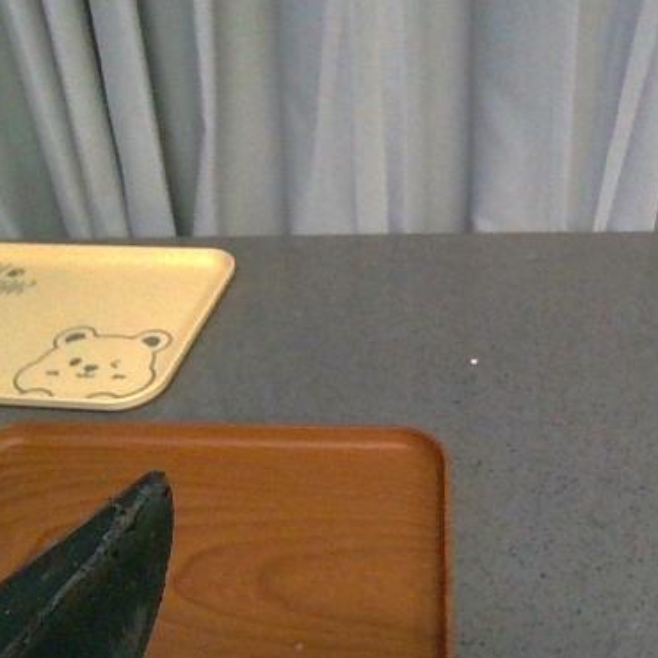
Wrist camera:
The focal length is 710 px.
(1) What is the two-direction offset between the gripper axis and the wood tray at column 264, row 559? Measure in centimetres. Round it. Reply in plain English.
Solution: The sideways and vertical offset from the gripper's axis to the wood tray at column 264, row 559 is 9 cm left and 22 cm down.
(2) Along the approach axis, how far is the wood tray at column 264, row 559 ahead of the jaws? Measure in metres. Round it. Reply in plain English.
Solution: In the pointing direction, the distance still to close between the jaws and the wood tray at column 264, row 559 is 0.19 m.
